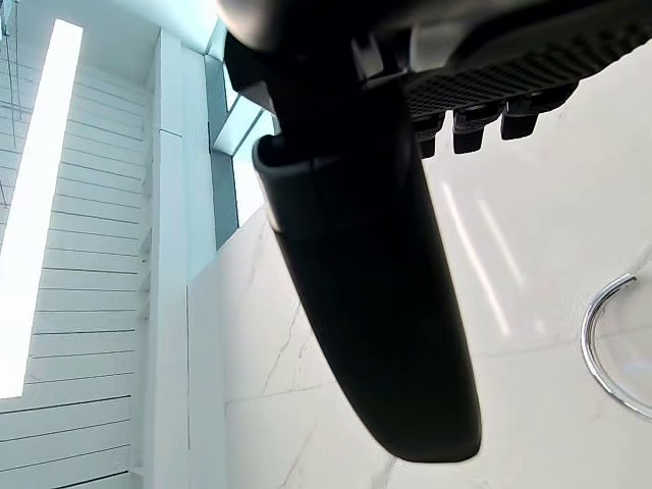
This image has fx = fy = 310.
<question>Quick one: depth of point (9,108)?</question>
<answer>158.4 centimeters.</answer>
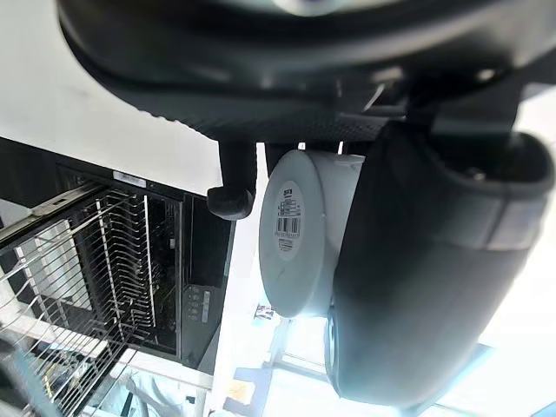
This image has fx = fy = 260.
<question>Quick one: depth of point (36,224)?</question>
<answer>37.9 centimeters.</answer>
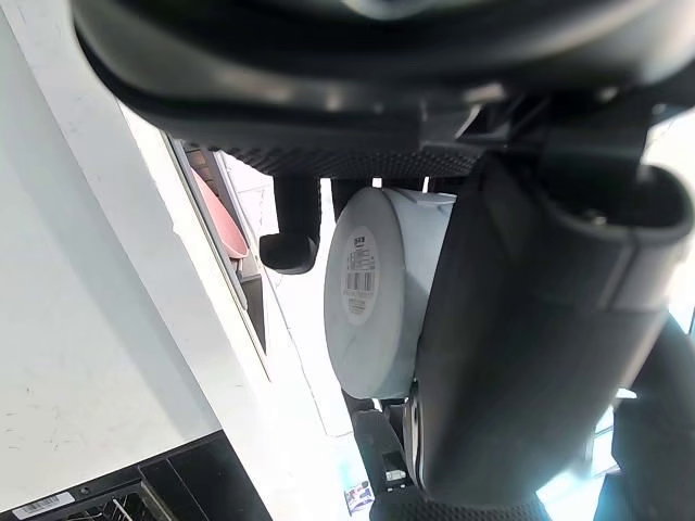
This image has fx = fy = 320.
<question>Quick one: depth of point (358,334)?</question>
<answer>9.7 centimeters.</answer>
